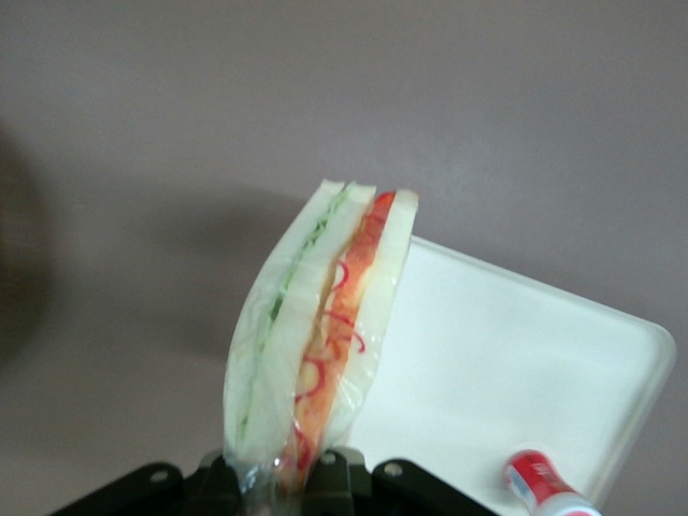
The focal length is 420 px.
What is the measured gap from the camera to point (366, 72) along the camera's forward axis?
1.145 ft

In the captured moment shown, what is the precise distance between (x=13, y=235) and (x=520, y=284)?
450 millimetres

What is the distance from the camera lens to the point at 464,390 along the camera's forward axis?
0.40 m

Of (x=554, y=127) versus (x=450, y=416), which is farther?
(x=450, y=416)

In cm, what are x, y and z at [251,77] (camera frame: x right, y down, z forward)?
(-7.9, -15.3, 34.4)

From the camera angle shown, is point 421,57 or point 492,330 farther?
point 492,330

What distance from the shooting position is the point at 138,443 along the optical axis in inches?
15.57

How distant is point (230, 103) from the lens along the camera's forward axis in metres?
0.35

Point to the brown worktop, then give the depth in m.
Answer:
(215, 108), 0.346 m

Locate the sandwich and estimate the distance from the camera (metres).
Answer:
(317,344), 0.129 metres

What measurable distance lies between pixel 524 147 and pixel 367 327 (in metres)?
0.30

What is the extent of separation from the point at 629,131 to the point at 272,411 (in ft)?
1.33

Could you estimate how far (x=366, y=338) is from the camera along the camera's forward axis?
0.14 metres

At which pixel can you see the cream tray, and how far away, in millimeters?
[516,355], 397 millimeters

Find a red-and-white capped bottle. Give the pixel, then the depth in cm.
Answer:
(543, 486), 37.1 cm

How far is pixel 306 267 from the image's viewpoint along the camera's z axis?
0.478ft

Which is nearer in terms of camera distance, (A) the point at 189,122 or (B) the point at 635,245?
(A) the point at 189,122

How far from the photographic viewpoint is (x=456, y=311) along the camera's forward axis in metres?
0.39

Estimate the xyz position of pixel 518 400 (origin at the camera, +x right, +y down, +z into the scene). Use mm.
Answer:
(168, 134, 405)

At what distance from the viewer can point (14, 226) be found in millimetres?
353

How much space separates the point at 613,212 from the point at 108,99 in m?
0.45
